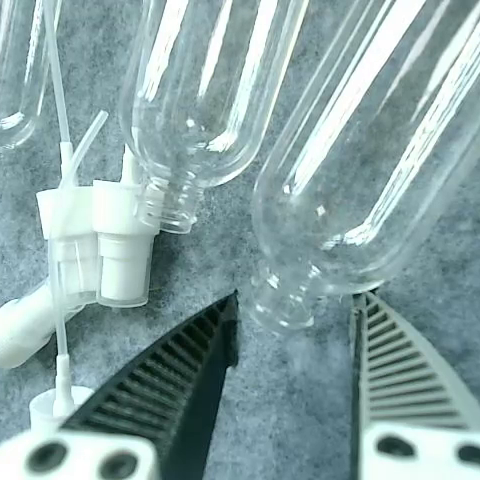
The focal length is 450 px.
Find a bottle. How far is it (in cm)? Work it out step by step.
Location: (417, 80)
Edges: (307, 88), (454, 189)
Size in pixels = sqrt((454 - 307)**2 + (189 - 88)**2) = 178 px
Real size ~ 4.5 cm
Depth = focal length * real size / size in pixels = 450 * 4.5 / 178 = 11.4 cm
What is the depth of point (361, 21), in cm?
11.4
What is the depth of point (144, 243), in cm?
14.4
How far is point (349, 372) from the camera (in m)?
0.12
